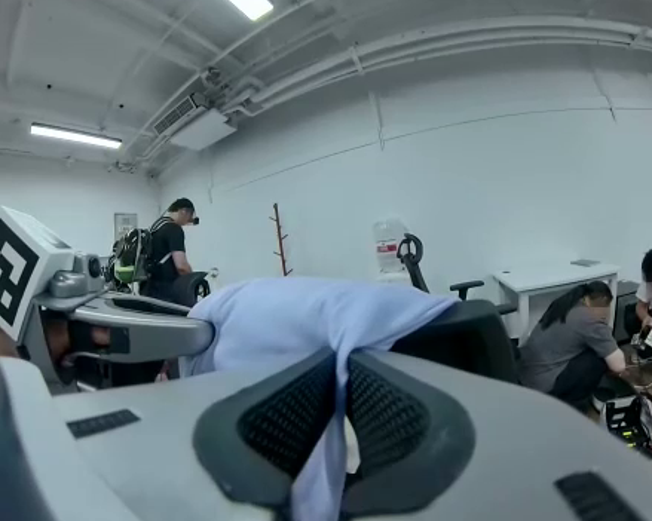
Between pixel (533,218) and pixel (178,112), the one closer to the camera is pixel (533,218).
